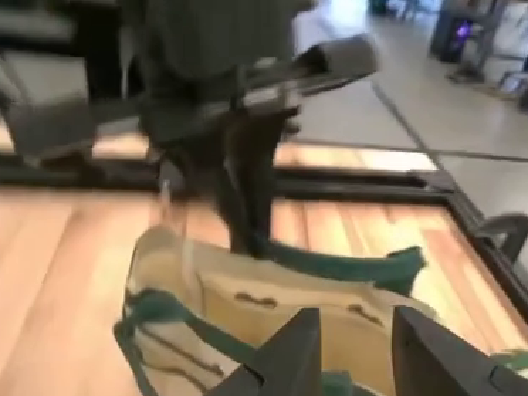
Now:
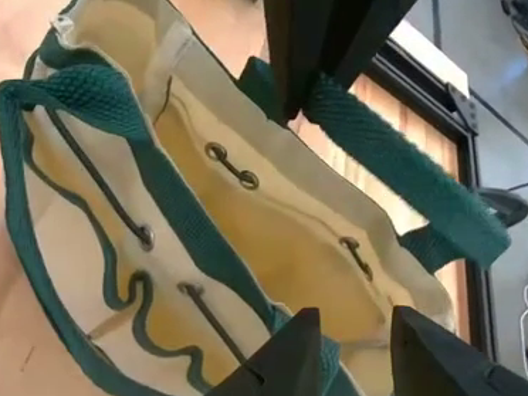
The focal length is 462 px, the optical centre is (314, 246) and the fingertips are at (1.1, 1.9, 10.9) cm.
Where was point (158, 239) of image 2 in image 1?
[225, 368]
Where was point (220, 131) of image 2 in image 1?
[238, 283]
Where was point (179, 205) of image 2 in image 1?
[228, 344]
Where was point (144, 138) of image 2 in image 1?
[192, 318]
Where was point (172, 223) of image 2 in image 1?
[229, 355]
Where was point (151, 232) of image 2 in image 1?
[220, 366]
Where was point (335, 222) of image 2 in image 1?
[337, 299]
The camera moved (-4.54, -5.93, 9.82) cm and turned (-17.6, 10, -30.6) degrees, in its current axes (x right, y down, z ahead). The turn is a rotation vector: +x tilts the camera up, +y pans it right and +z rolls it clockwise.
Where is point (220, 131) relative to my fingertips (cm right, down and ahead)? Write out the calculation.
Match in image 1: (238, 283)
Lens distortion: small
Without the rotation = (238, 283) rotated by (17.6, -10, 30.6) degrees = (181, 73)
Shift in y = 73 - 131 = -58 px
Pixels from centre = 73 - 246 = -173 px
Depth = (focal length * move down - pixels from centre * move ahead) / shift = (462 * (-5.93) - (-173) * 9.82) / (-58) = (-2739.66 - (-1698.86)) / (-58) = -1040.8 / (-58) = 17.9 cm
Right of the camera = (x - centre x) * depth / focal length = (220 - 314) * 17.9 / 462 = -3.6 cm
Down from the camera = (y - centre y) * depth / focal length = (131 - 246) * 17.9 / 462 = -4.5 cm
Offset = (right, down, depth) - fingertips = (-3.6, -4.5, 17.9) - (1.1, 1.9, 10.9) = (-4.7, -6.4, 7.0) cm
Would the fingertips close on that exact spot? no
